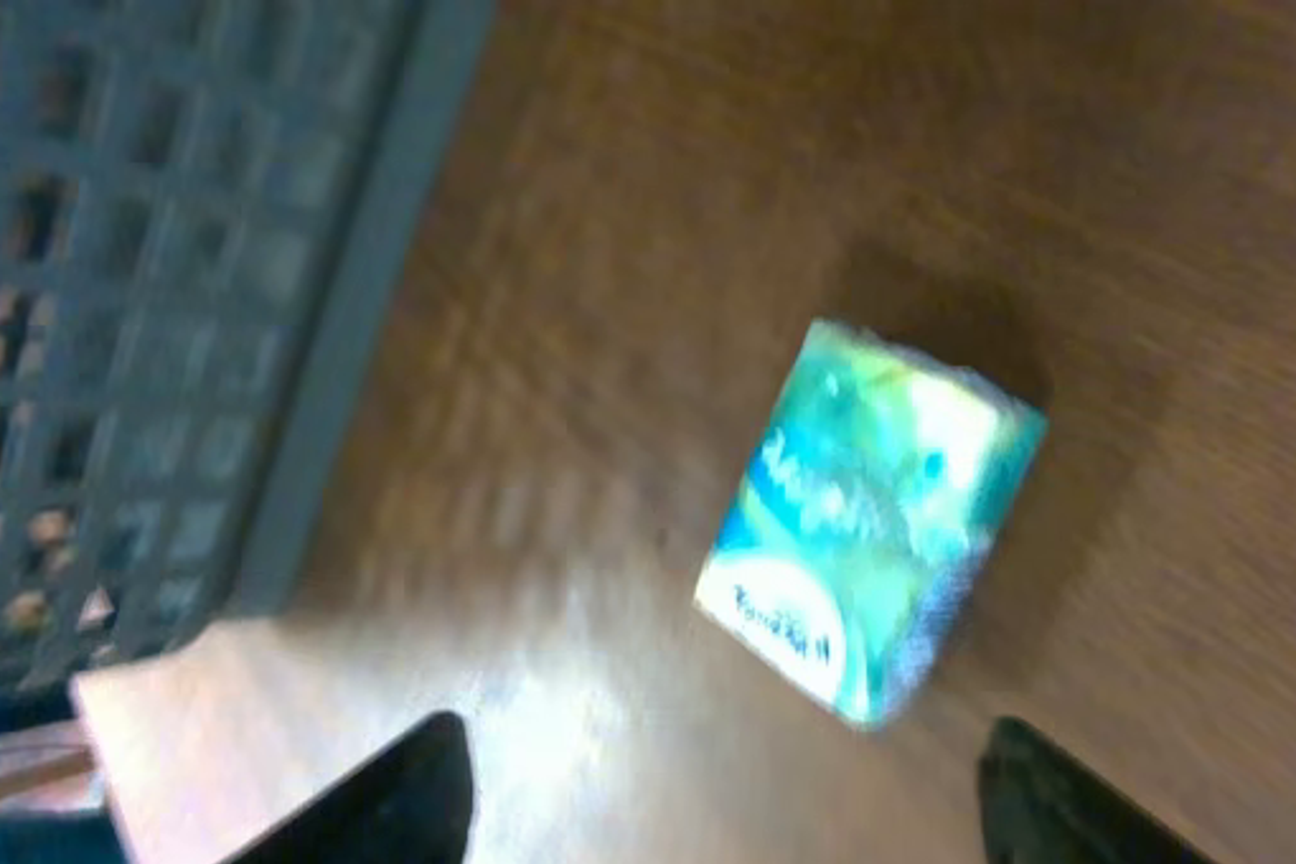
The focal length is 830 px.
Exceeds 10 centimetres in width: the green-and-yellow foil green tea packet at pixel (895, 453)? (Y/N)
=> N
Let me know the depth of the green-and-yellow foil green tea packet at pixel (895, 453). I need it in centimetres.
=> 18
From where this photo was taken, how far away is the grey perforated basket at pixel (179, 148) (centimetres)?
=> 26
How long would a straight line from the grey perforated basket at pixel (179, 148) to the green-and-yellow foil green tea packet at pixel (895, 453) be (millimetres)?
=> 243
